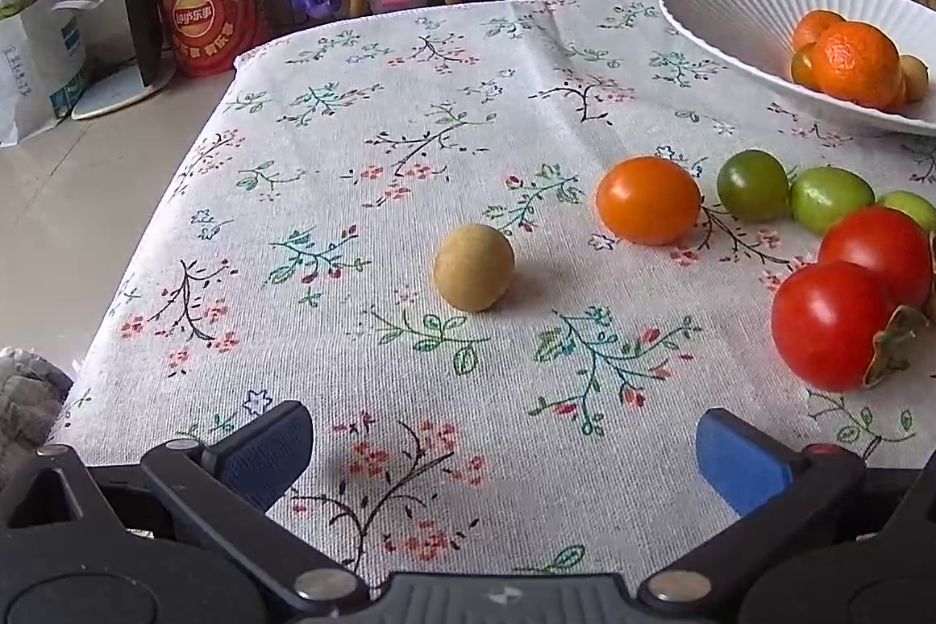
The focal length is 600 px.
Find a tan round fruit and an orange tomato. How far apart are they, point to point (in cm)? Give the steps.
Tan round fruit: at (475, 256), depth: about 17.9 cm
Orange tomato: at (650, 202), depth: about 19.3 cm
Gap across the image: about 5.9 cm
Depth gap = 19.3 - 17.9 = 1.4 cm
Straight-line distance = sqrt(gap across the image^2 + depth gap^2) = sqrt(5.9^2 + 1.4^2) = 6.1 cm
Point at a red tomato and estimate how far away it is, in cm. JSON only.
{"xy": [878, 239], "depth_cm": 15.8}
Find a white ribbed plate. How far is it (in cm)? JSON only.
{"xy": [744, 13], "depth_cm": 31.0}
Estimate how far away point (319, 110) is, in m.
0.295
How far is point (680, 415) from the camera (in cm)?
15.6
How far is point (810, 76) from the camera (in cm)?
25.3
